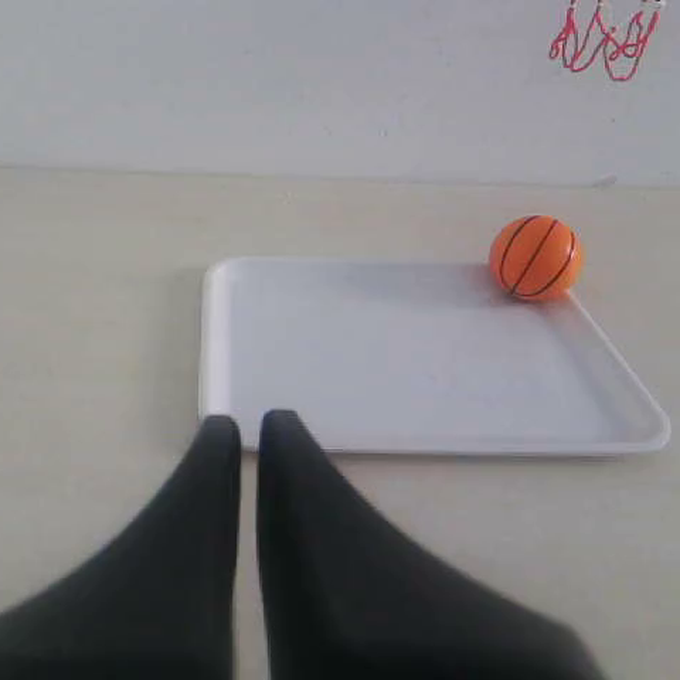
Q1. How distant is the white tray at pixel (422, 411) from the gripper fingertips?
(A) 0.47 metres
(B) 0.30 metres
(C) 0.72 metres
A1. B

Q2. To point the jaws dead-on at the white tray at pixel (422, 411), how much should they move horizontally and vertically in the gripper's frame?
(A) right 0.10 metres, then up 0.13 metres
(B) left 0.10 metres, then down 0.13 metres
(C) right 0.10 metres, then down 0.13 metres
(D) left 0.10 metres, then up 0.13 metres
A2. C

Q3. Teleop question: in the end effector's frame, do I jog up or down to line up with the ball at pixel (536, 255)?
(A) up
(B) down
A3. B

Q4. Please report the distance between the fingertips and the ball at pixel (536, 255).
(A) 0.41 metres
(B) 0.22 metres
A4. A

